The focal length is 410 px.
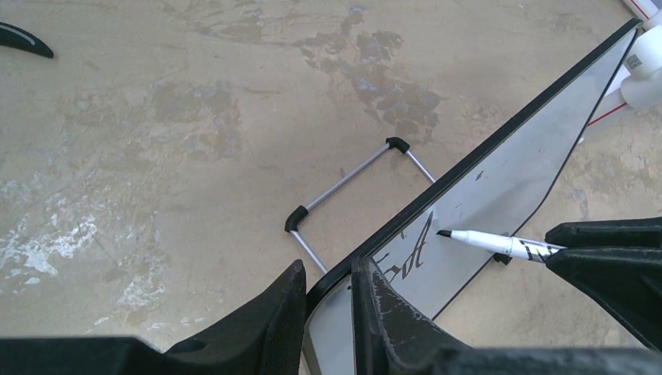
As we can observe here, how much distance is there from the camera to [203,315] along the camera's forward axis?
1.049 ft

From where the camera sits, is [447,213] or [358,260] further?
[447,213]

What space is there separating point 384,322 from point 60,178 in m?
0.332

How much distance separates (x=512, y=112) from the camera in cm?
48.3

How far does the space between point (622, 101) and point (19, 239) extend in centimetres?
51.5

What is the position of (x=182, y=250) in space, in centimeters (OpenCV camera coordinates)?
(-11.9, 5.1, 33.2)

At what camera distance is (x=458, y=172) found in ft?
0.582

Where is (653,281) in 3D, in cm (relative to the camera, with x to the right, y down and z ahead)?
(13.8, 4.0, 16.2)

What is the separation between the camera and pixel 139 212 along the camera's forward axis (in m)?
0.334

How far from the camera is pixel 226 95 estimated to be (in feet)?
1.281

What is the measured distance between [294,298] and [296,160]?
0.960 ft

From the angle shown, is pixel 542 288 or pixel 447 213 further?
pixel 542 288

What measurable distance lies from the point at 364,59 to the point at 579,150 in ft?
0.972

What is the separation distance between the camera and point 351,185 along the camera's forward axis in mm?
392

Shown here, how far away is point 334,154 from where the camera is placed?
0.399 m

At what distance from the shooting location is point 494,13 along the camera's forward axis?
21.13 inches

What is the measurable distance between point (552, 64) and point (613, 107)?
0.188 m

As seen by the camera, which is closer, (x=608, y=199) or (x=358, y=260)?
(x=358, y=260)

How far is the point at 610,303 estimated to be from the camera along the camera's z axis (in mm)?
176

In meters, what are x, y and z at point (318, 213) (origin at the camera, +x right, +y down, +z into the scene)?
(-0.011, 0.023, 0.374)

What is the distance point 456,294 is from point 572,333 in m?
0.144

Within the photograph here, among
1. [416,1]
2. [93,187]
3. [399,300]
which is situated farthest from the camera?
[416,1]

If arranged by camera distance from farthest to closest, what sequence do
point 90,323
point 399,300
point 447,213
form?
point 90,323 > point 447,213 > point 399,300
